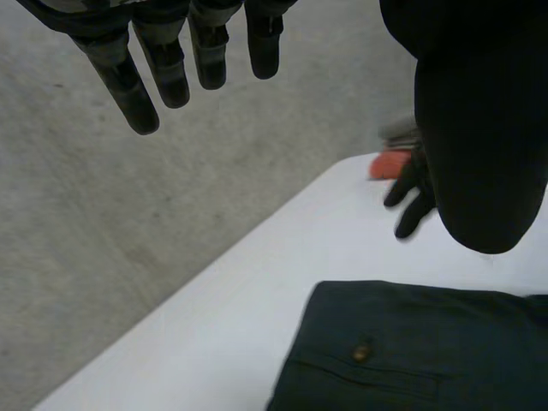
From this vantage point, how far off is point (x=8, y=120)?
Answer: ~51.7cm
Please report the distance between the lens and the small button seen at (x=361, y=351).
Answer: ~31.2cm
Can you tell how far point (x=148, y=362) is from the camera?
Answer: ~48.6cm
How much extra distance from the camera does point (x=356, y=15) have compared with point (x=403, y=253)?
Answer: ~63.0cm
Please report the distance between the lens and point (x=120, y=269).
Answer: ~61.4cm
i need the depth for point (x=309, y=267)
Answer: ~51.9cm
